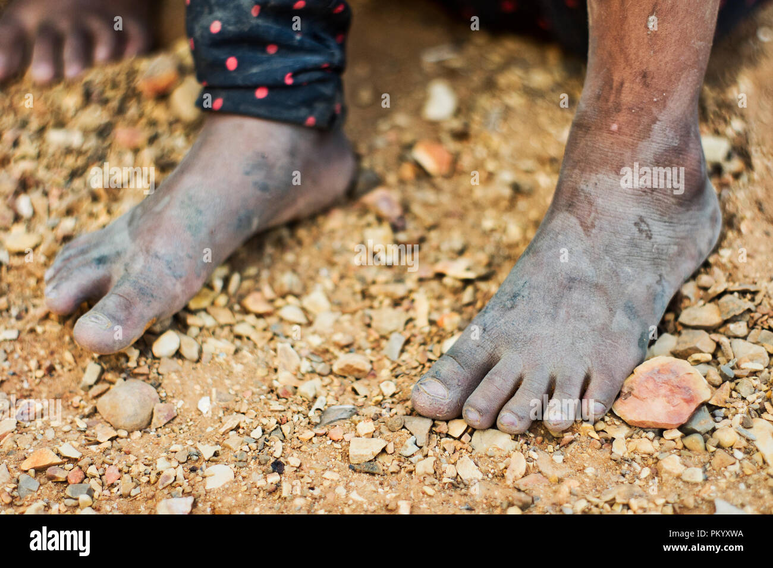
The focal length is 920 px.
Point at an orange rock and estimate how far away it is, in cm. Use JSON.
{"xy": [661, 394], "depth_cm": 36.8}
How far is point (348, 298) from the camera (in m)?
0.45
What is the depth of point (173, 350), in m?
0.40
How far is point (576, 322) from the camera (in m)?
0.38
